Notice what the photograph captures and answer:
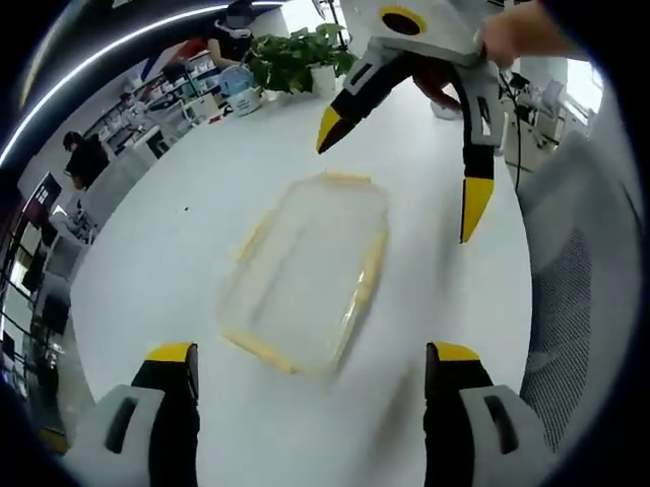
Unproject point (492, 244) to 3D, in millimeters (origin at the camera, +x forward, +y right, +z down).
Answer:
(207, 216, -3)

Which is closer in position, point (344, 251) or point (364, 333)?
point (364, 333)

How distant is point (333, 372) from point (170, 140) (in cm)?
302.6

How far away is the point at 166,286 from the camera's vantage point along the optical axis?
279 mm

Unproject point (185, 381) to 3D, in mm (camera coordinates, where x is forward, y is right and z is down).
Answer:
(60, -54, 55)

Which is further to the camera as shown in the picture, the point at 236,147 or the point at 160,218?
the point at 236,147

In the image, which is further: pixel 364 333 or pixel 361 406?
pixel 364 333

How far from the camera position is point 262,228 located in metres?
0.298

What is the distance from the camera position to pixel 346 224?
271 millimetres

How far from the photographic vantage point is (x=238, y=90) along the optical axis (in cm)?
60.3

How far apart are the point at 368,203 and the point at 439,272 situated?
5.19 inches

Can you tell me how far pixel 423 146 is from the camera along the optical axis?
0.340m

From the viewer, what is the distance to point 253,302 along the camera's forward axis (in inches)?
9.24

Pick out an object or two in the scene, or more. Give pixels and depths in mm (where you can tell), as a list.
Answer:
- mesh chair (579,294)
- potted plant (295,56)
- clear plastic food container (308,272)
- white table (203,203): 378 mm

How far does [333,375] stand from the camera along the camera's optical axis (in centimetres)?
17.4

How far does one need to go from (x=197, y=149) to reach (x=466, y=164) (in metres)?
0.764

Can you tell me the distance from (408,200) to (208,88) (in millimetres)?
5566

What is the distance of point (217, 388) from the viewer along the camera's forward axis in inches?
7.10
